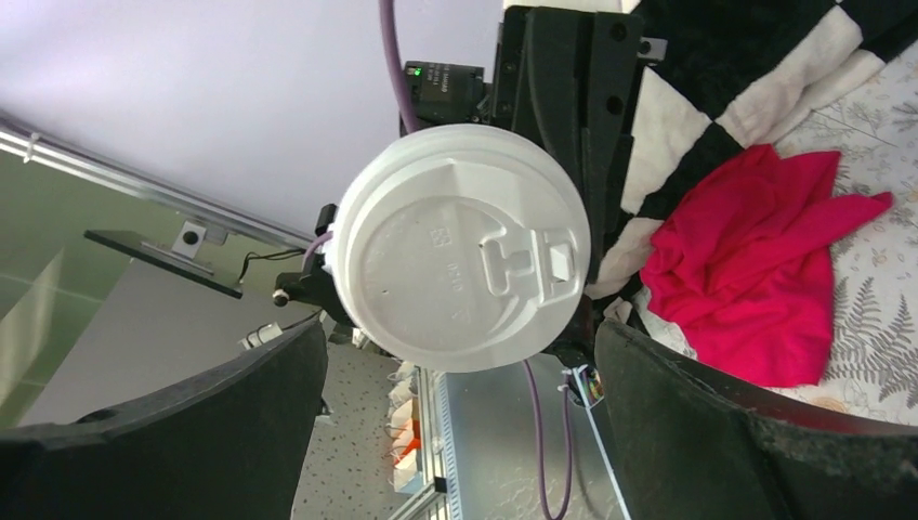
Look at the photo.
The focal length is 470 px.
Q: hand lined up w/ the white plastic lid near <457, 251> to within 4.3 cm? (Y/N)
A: Y
